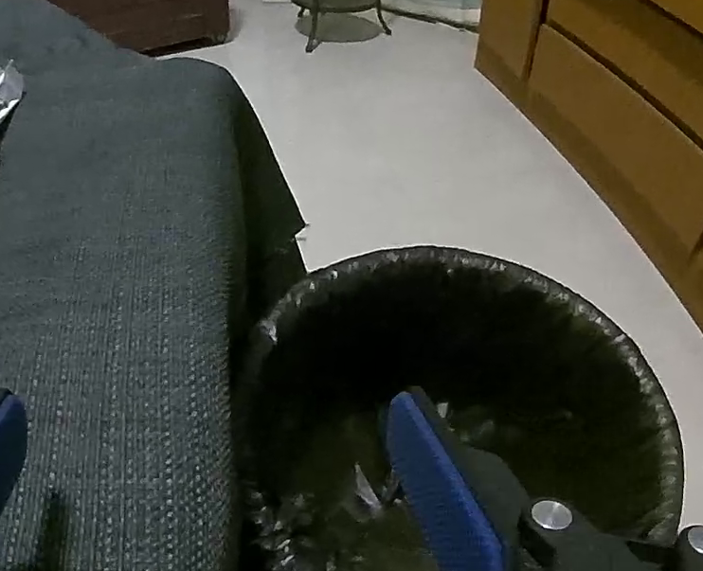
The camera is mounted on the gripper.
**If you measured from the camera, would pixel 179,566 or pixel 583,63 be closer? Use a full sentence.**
In this photo, of pixel 179,566 and pixel 583,63, the one closer to the camera is pixel 179,566.

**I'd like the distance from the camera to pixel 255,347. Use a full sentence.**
The distance between the lens and pixel 255,347 is 268 millimeters.

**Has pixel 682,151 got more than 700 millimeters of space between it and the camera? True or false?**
true

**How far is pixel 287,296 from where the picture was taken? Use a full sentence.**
The camera sees pixel 287,296 at a depth of 296 millimeters.

